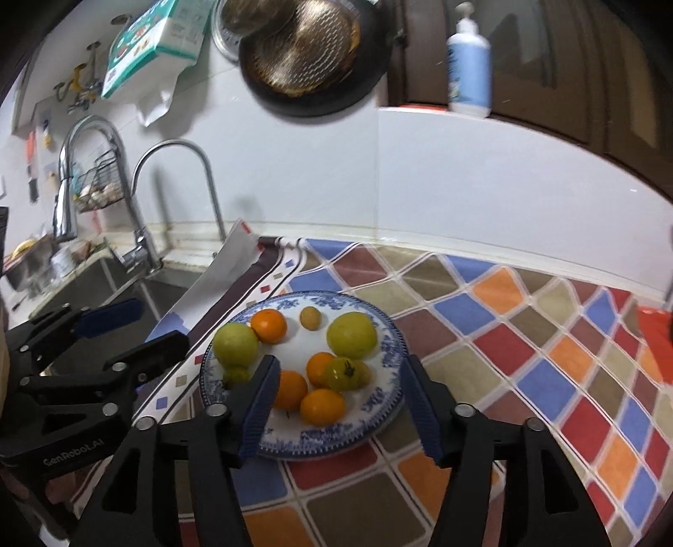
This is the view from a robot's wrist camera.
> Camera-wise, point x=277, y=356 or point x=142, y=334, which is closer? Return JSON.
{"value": "point x=277, y=356"}
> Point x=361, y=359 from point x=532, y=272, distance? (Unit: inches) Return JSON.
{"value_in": 11.5}
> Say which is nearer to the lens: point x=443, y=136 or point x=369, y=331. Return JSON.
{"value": "point x=369, y=331"}
